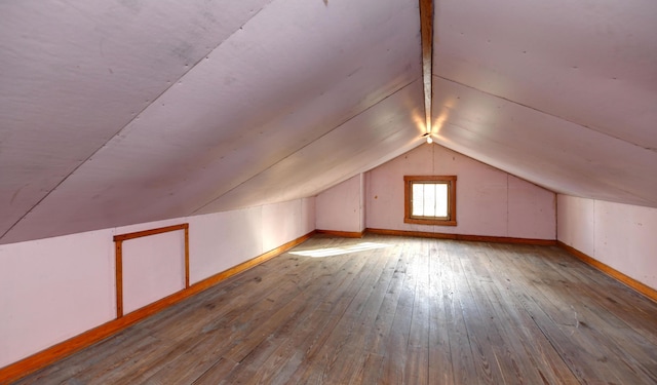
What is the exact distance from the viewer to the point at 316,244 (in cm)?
574

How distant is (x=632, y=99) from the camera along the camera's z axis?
1.23 metres

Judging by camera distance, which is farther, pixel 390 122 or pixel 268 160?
pixel 390 122

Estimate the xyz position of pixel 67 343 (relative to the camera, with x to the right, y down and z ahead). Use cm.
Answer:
(-189, 109, 212)

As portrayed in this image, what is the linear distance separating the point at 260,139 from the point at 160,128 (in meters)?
0.80

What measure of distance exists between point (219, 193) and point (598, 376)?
3.18m

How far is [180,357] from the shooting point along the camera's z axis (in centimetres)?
207

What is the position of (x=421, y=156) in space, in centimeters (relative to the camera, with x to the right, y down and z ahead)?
(204, -79, 643)

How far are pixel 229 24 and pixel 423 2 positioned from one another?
879 millimetres

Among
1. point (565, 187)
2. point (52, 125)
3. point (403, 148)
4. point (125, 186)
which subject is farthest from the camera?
point (403, 148)

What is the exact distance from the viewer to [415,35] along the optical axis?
1.63m

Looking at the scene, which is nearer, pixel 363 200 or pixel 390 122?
pixel 390 122

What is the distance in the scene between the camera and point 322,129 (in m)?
2.58

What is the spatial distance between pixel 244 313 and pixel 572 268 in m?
4.43

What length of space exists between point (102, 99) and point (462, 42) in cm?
163

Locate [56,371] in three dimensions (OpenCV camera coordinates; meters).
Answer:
(-1.79, 1.18, 1.94)

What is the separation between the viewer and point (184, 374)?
6.21ft

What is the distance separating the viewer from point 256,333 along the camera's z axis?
7.88 feet

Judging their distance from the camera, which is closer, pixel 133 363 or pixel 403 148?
pixel 133 363

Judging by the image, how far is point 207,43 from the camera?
104 cm

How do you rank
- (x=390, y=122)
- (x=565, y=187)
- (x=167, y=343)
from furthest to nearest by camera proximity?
1. (x=565, y=187)
2. (x=390, y=122)
3. (x=167, y=343)

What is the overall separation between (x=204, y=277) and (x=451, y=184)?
508 cm

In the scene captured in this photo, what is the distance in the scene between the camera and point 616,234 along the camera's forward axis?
370cm
